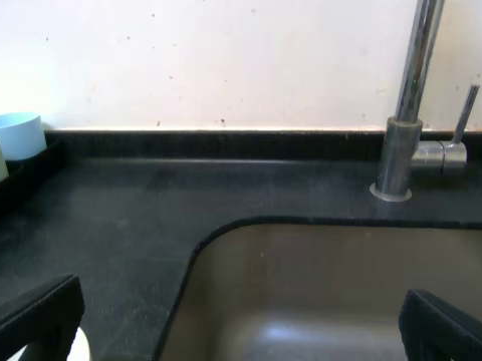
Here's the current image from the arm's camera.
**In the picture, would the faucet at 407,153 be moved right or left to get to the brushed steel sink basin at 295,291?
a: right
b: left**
b

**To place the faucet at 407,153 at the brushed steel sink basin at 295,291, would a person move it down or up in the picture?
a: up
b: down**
b

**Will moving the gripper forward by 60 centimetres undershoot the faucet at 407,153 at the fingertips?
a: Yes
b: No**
b

